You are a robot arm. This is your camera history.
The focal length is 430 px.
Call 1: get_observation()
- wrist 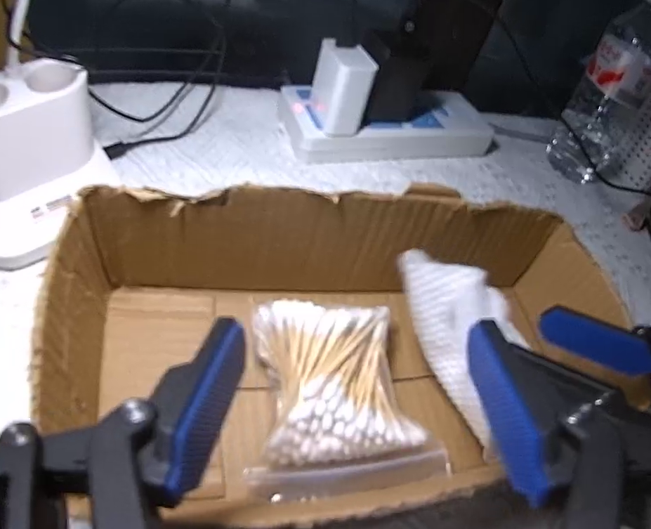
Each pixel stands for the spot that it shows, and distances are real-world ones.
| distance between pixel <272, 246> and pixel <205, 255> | 3 cm |
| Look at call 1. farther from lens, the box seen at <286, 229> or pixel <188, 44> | pixel <188, 44> |
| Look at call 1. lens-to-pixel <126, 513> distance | 6 cm |
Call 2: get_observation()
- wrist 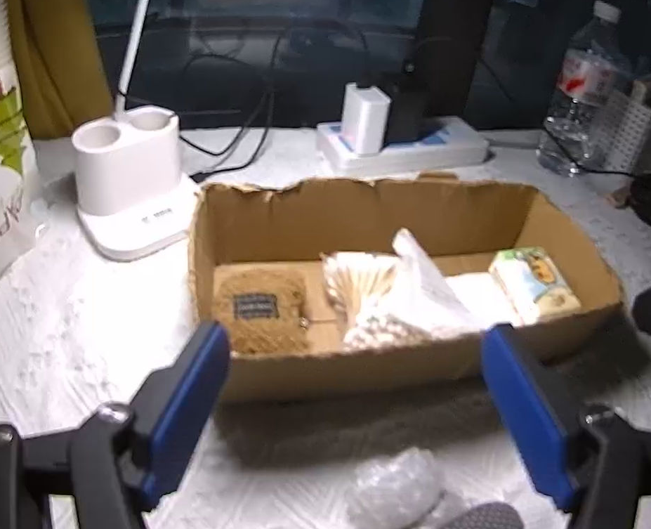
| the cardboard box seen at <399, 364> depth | 21 cm |
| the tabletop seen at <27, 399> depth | 20 cm |
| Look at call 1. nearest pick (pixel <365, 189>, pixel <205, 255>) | pixel <205, 255> |
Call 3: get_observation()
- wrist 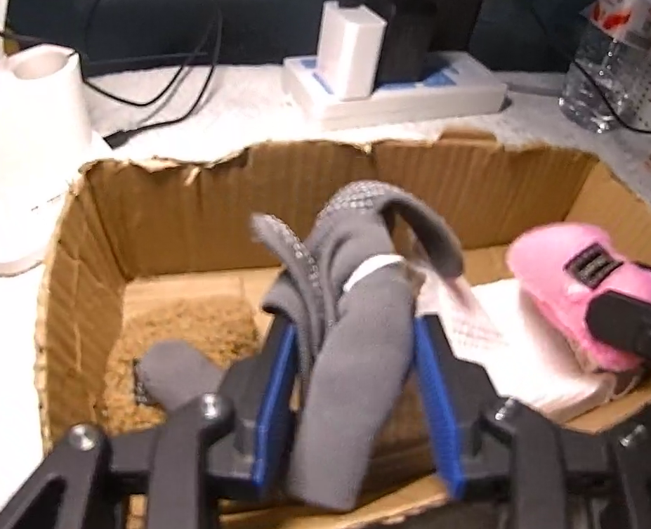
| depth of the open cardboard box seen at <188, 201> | 16 cm |
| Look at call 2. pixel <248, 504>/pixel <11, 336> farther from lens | pixel <11, 336> |
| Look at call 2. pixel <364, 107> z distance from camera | 37 cm |
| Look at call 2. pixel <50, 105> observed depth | 35 cm |
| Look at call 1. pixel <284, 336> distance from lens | 19 cm |
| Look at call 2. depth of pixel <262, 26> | 48 cm |
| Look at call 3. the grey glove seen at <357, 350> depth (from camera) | 10 cm |
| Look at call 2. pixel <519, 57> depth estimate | 60 cm |
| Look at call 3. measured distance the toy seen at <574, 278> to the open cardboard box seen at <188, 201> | 15 cm |
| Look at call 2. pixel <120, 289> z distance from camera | 28 cm |
